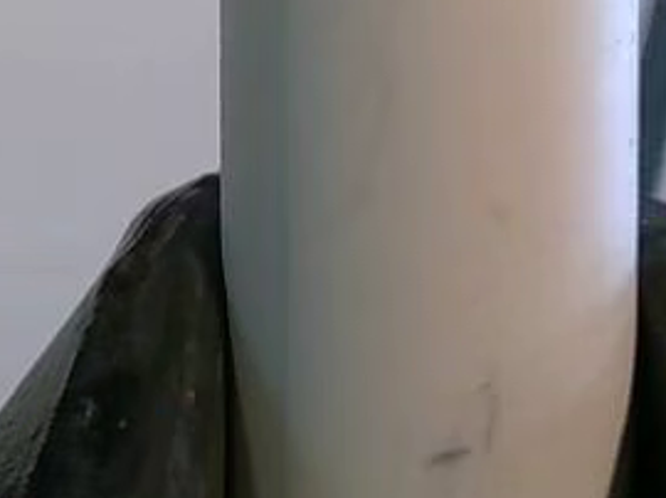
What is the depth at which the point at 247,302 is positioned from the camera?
0.238 feet

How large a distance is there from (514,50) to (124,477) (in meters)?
0.036

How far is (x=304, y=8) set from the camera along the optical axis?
0.219 ft

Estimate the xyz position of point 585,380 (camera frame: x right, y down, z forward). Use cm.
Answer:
(1.7, 0.9, 6.8)

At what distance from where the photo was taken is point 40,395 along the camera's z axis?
0.216ft

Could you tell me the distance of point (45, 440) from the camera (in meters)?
0.062

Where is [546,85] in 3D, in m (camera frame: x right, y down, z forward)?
(0.014, -0.011, 0.066)

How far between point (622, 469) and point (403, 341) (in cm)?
1.9

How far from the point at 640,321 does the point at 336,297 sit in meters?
0.022

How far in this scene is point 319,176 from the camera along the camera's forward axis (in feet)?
0.221

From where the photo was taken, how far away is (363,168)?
6.6cm

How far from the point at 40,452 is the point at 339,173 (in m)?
0.026

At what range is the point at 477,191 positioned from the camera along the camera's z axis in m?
0.065

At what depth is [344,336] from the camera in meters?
0.067

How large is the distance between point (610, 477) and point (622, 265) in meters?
0.015

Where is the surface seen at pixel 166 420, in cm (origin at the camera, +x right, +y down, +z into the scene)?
(-1.0, 1.1, 6.3)

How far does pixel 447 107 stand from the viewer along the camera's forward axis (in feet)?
0.212
